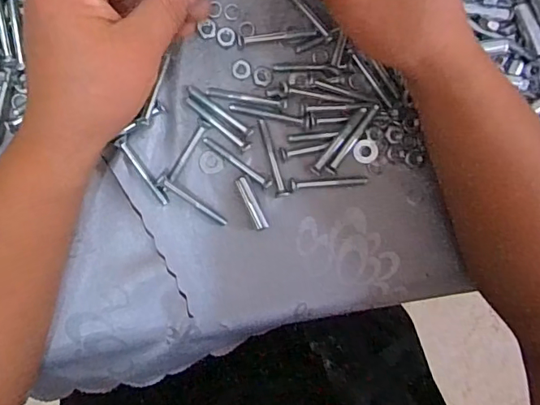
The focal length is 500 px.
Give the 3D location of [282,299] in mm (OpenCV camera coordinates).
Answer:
(8, 68, 363)

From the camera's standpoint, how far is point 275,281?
361 mm

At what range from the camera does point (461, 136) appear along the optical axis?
0.31 m

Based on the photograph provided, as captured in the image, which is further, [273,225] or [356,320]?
[356,320]

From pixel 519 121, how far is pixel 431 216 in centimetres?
9.9

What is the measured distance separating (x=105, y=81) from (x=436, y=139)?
203 millimetres

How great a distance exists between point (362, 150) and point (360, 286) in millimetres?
99

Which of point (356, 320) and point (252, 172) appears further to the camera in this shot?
point (356, 320)

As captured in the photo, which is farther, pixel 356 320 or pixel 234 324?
pixel 356 320

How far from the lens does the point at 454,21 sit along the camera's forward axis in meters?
0.28

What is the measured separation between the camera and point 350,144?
1.147 feet

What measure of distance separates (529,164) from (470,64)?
0.226 ft

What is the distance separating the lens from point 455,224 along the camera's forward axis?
0.36 m

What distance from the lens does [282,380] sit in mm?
542

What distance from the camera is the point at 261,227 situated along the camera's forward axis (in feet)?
1.15

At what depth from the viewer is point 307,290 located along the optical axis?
366 millimetres

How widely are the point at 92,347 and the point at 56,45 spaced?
215 mm

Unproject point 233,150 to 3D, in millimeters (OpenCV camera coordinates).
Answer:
(-26, -37, 346)

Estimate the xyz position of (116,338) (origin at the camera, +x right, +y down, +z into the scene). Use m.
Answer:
(-0.108, 0.095, 0.350)

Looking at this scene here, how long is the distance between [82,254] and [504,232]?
0.28 metres

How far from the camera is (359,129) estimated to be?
1.138 feet
